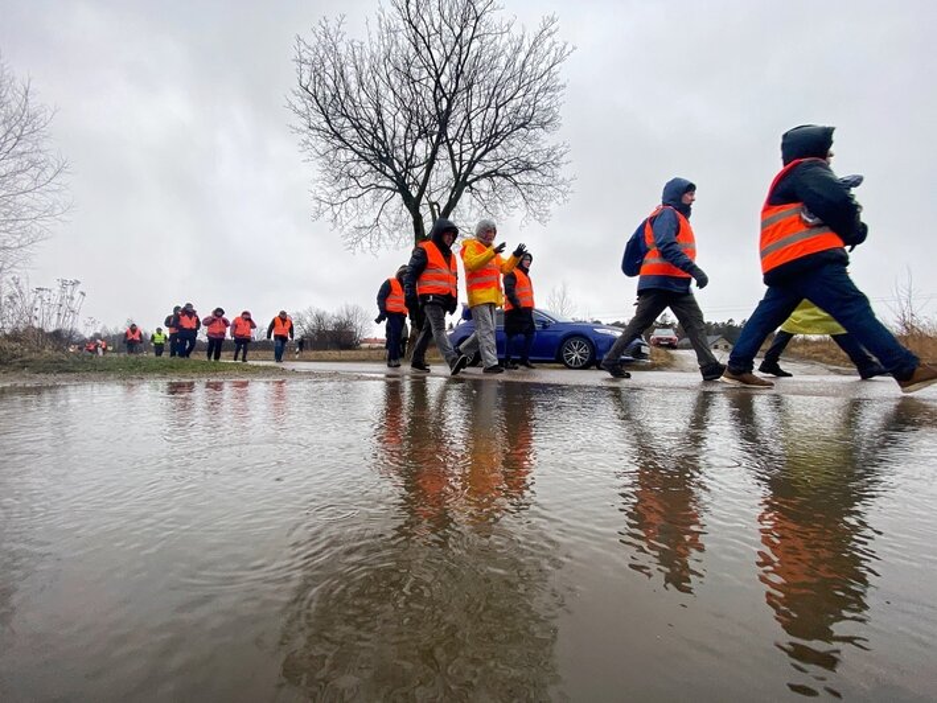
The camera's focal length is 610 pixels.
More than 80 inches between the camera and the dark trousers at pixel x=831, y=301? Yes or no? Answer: yes
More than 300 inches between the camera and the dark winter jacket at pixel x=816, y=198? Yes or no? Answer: no
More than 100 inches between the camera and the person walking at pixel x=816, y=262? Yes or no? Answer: yes
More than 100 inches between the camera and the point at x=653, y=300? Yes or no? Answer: yes
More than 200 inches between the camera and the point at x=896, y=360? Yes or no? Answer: no
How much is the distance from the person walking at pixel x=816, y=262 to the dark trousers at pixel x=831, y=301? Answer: about 10.3 inches
